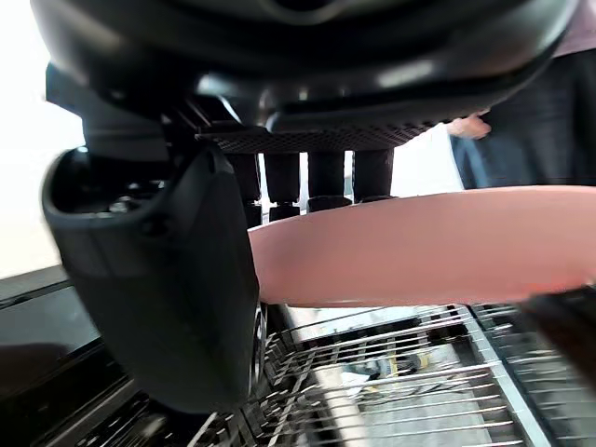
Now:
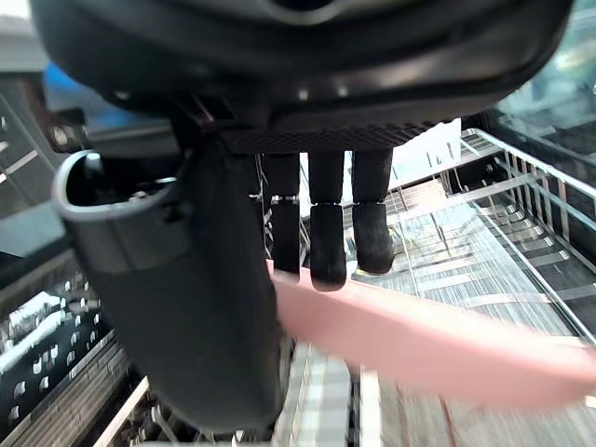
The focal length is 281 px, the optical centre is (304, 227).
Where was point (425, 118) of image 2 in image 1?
on the gripper
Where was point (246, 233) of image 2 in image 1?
on the gripper
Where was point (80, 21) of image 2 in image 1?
on the gripper
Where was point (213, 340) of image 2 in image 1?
on the gripper
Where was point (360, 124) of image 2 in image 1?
on the gripper
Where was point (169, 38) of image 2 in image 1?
on the gripper
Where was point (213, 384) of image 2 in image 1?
on the gripper
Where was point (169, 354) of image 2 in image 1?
on the gripper
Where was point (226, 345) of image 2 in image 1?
on the gripper
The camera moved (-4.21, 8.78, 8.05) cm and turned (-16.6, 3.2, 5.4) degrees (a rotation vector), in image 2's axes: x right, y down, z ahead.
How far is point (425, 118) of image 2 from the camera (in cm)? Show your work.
In image 1: it moves with the camera, so can't triangulate
Depth by eye ~ 6.2 cm
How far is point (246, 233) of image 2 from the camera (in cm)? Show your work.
In image 1: it moves with the camera, so can't triangulate
Depth by eye ~ 6.8 cm
